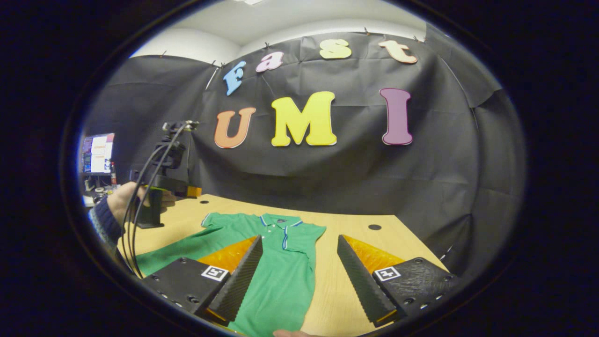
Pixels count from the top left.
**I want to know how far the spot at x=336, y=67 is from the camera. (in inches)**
24.2

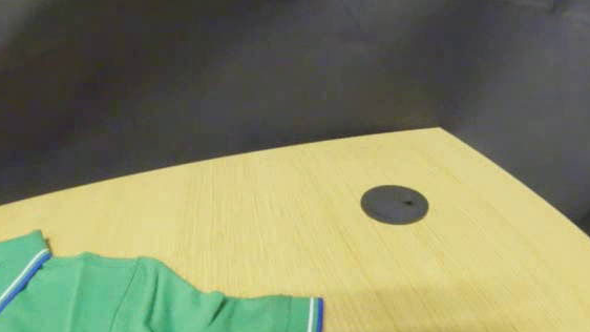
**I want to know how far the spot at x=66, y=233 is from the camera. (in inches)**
9.9

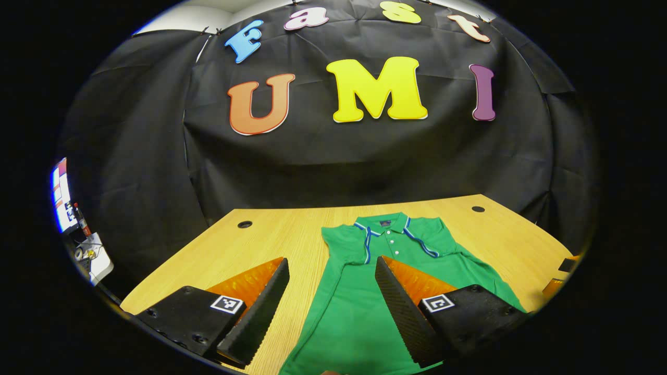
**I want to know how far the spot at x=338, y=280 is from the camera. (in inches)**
9.5

